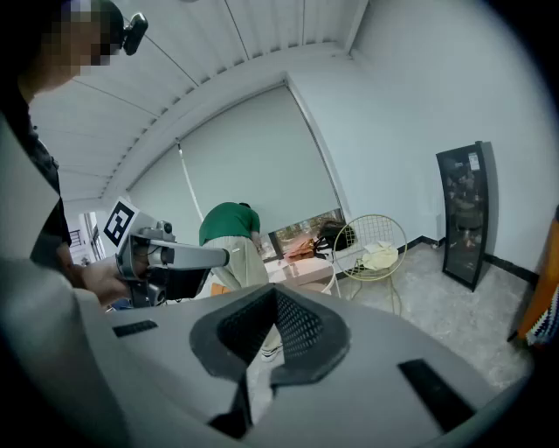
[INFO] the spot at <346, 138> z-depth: 3.9 ft.
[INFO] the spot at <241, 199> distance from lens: 5.3 ft.
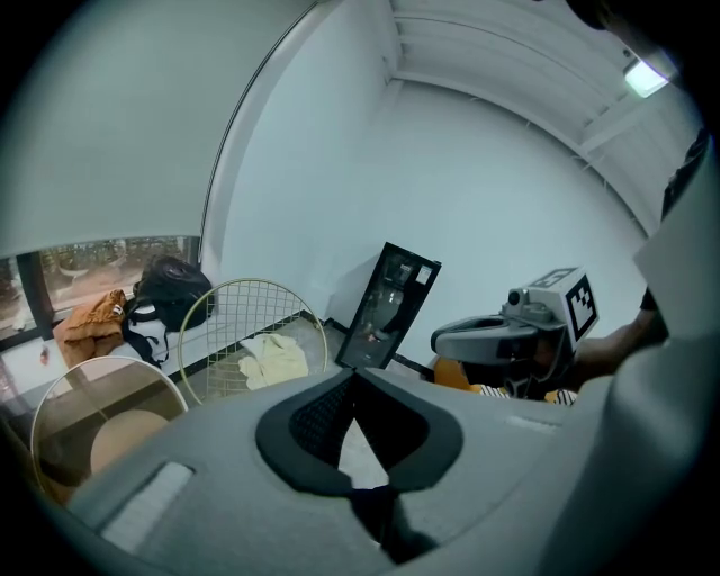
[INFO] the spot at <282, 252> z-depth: 3.7 ft.
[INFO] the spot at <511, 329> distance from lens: 0.4 ft.
